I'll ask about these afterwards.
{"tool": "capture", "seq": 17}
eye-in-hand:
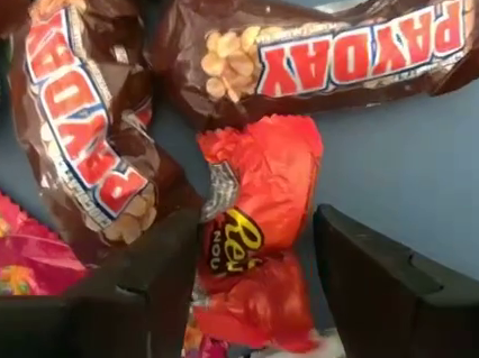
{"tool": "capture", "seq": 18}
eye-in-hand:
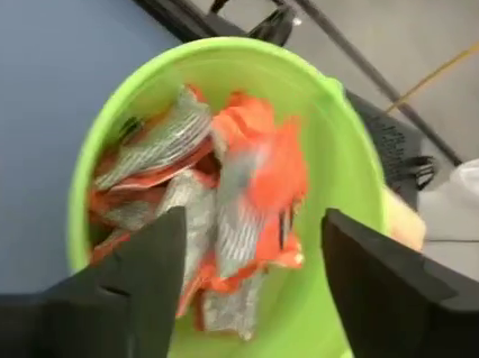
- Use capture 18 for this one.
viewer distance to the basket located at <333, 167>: 193 mm.
